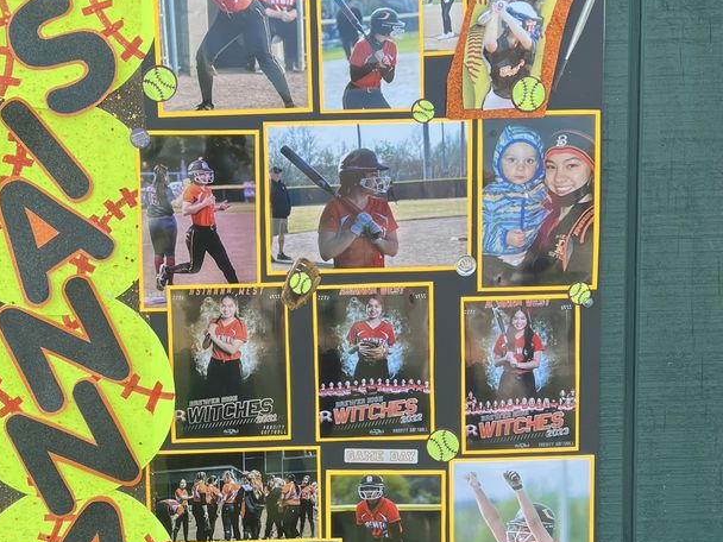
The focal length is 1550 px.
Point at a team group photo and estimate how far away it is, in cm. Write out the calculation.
Position in the image: (237, 493)
Edge pixels: (150, 493), (318, 493)
Size in the image = 318 - 150 = 168 px
Actual size ≈ 15.2 cm
Distance = focal length · actual size / size in the image = 1550 · 15.2 / 168 = 140.2 cm
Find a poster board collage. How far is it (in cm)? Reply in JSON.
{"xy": [375, 246], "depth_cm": 138.6}
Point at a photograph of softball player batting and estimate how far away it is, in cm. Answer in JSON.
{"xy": [231, 1], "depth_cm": 135.8}
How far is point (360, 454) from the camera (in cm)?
140.3
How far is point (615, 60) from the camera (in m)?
1.390
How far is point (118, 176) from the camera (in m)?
1.373
